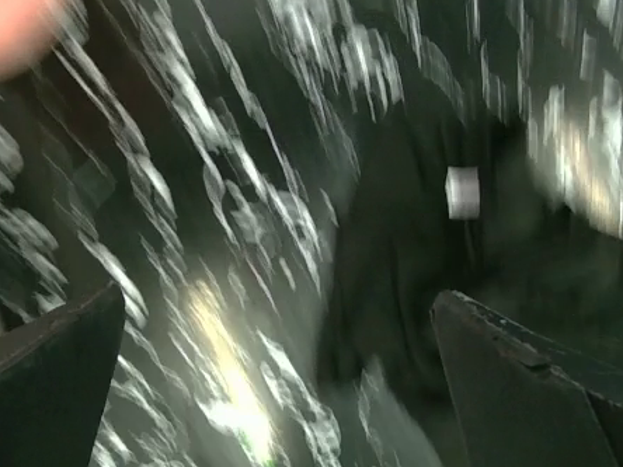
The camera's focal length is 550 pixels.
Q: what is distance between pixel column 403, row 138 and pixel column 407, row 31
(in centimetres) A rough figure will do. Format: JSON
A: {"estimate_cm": 8}
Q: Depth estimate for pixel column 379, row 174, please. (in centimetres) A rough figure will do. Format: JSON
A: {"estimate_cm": 43}
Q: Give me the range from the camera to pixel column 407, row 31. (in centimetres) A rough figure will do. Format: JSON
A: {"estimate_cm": 43}
